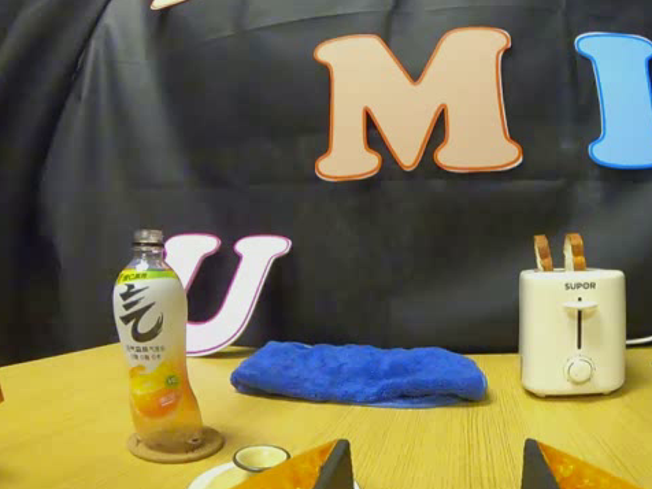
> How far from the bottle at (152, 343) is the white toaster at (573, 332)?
451 millimeters
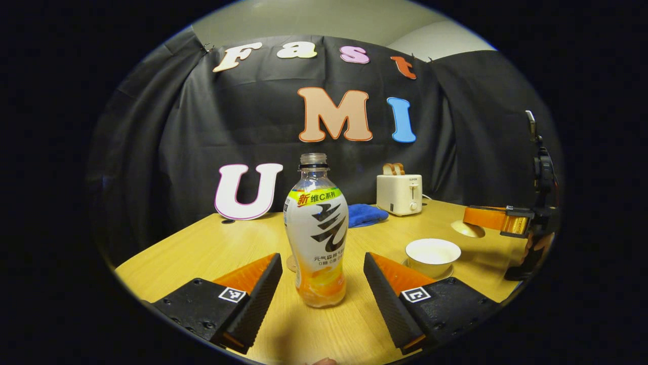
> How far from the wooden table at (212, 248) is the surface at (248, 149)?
497 millimeters
